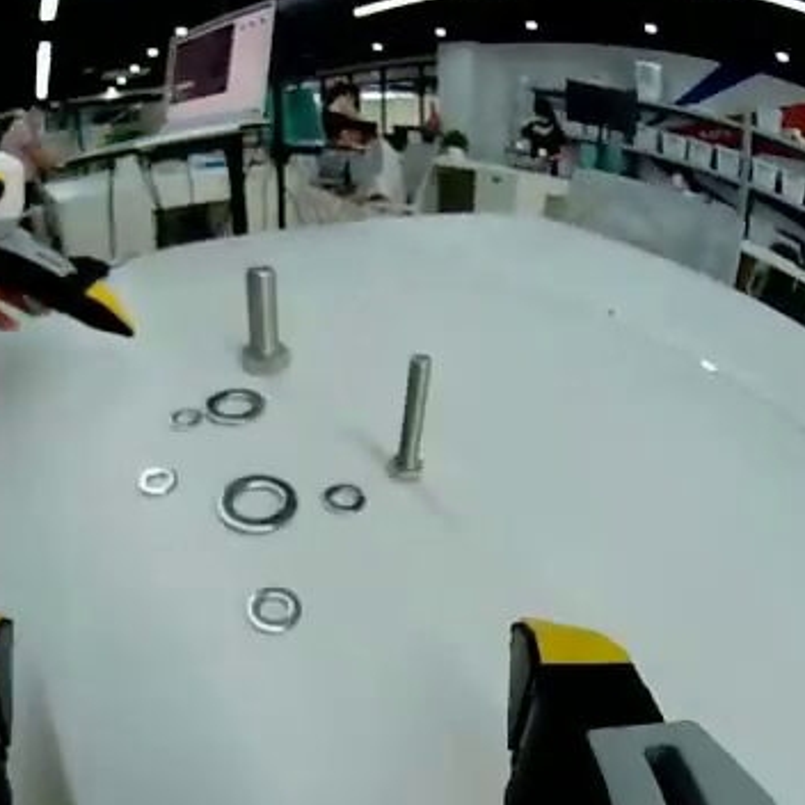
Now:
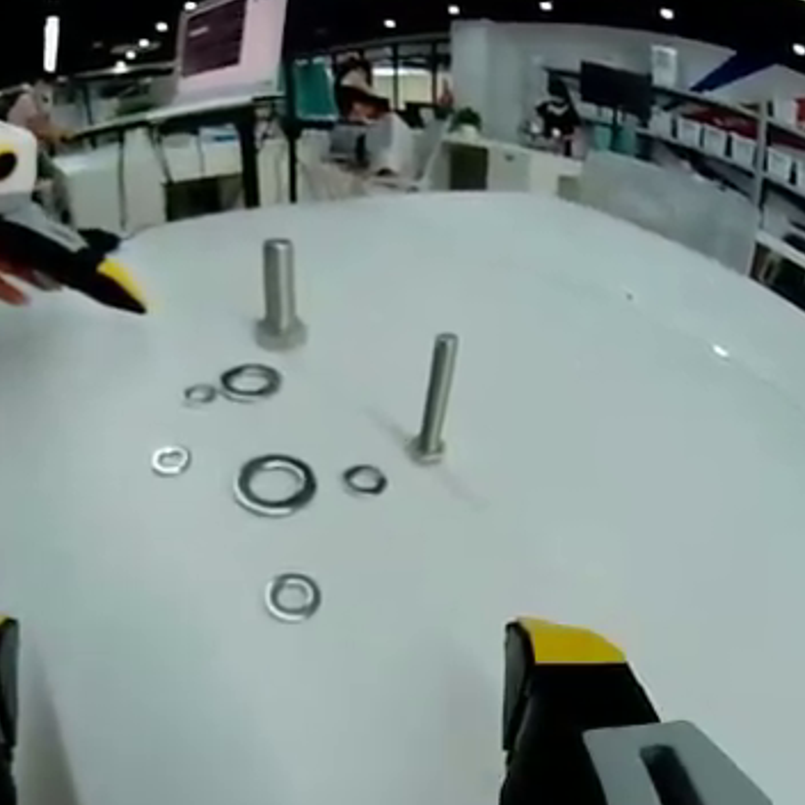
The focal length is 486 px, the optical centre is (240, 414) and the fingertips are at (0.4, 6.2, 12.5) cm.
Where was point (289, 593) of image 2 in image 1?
[271, 606]
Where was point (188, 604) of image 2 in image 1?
[176, 617]
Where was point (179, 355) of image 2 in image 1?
[166, 380]
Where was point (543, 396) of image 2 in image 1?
[519, 414]
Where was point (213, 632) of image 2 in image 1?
[201, 643]
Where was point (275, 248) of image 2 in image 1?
[258, 275]
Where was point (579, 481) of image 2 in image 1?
[555, 495]
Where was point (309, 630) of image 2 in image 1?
[292, 642]
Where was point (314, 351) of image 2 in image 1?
[297, 374]
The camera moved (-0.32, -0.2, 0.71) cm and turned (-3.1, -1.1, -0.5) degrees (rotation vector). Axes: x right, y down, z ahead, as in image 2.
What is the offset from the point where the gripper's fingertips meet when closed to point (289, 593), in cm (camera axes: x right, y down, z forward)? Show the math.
In image 1: (271, 606)
Lens distortion: too large to triangulate
Estimated depth ~ 16.2 cm
Right of the camera ~ 1.7 cm
Down from the camera ~ 6.3 cm
Offset = (right, down, depth) - fingertips = (1.7, 6.3, 16.2) - (0.4, 6.2, 12.5) = (1.3, 0.1, 3.7) cm
Between the fingers? no
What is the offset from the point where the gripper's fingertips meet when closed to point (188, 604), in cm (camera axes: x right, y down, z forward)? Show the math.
In image 1: (176, 617)
Lens distortion: too large to triangulate
Estimated depth ~ 16.1 cm
Right of the camera ~ -1.8 cm
Down from the camera ~ 6.7 cm
Offset = (right, down, depth) - fingertips = (-1.8, 6.7, 16.1) - (0.4, 6.2, 12.5) = (-2.2, 0.5, 3.6) cm
Between the fingers? no
